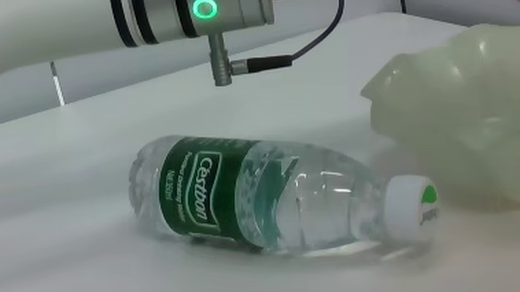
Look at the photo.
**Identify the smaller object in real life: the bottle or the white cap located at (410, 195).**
the white cap

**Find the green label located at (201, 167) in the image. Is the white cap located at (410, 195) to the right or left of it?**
right

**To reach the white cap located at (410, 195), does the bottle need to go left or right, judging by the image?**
right

